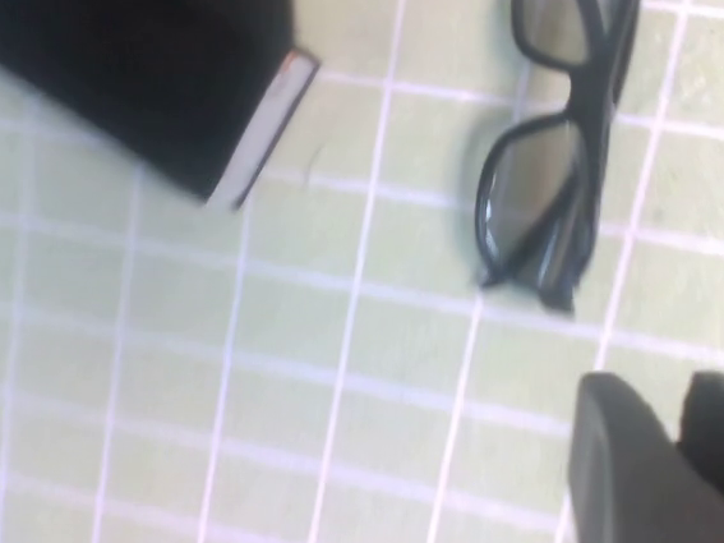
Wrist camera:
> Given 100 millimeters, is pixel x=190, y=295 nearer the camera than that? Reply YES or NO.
NO
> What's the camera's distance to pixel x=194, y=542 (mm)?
About 335 millimeters.
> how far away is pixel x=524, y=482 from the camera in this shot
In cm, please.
About 30.7 centimeters.
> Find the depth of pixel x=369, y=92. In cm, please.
Looks like 30.4 centimeters.
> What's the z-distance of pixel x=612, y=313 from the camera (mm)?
It's 296 millimeters away.
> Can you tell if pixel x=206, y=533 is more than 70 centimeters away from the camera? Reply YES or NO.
NO
